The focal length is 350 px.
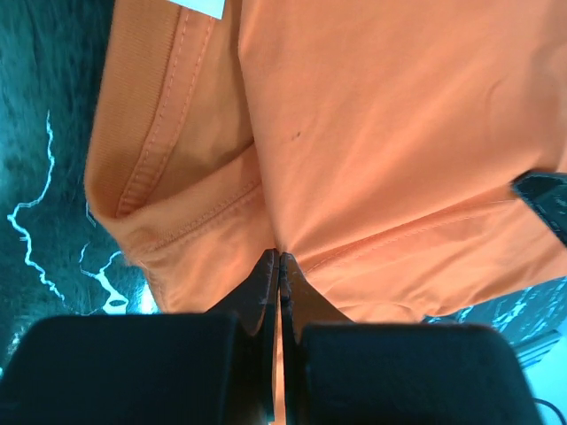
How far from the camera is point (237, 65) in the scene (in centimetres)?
12.5

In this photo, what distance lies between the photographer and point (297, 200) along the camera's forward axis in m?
0.15

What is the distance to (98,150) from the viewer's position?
0.12 m

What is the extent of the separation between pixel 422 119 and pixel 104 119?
135 millimetres

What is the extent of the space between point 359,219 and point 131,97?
111mm

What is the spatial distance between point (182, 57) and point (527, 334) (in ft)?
2.13

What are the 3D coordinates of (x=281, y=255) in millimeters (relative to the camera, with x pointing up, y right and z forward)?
(-16, -1, 139)

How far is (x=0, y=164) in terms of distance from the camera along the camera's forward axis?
113 millimetres

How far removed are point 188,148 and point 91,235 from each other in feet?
0.18

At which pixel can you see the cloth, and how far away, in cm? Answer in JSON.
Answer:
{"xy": [372, 133], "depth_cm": 15.3}

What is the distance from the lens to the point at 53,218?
0.13 metres

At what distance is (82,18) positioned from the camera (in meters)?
0.10

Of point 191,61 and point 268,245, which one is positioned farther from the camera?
point 268,245

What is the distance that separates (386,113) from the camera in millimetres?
153

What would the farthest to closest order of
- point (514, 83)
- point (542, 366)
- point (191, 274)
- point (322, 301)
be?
point (542, 366) → point (514, 83) → point (191, 274) → point (322, 301)

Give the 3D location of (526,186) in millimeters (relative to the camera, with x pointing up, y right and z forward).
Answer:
(15, 124, 176)

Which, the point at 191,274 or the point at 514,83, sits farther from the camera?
the point at 514,83

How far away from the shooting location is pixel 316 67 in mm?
129
